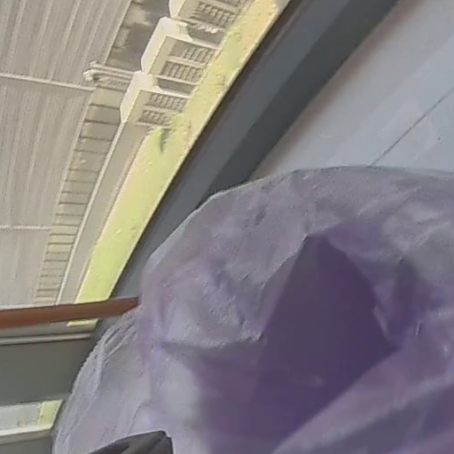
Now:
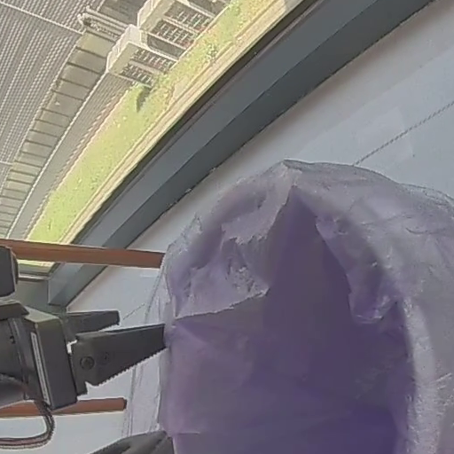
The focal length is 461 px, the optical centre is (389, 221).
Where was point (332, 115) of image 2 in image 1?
[351, 119]
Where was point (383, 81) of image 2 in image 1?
[396, 71]
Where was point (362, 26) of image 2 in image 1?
[363, 19]
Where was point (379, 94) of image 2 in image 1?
[395, 86]
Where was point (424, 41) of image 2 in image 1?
[430, 21]
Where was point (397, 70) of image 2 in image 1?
[409, 57]
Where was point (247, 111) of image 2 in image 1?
[266, 132]
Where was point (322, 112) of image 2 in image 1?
[341, 117]
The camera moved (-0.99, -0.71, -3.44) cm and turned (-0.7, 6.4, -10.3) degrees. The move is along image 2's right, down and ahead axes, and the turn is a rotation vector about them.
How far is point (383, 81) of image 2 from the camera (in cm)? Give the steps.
Match in image 1: (396, 71)
Lens distortion: small
Corrected for the turn = (396, 71) rotated by (0.7, -6.4, 10.3) degrees = (372, 64)
Shift in y = 64 - 81 = -17 px
Pixels from centre = 64 - 221 = -157 px
Depth = (focal length * move down - pixels from centre * move ahead) / shift = (461 * (-0.71) - (-157) * (-3.44)) / (-17) = (-327.31 - 540.08) / (-17) = -867.39 / (-17) = 51.0 cm
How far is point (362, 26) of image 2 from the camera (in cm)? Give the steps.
Match in image 1: (363, 19)
Lens distortion: too large to triangulate
Depth ~ 50.9 cm
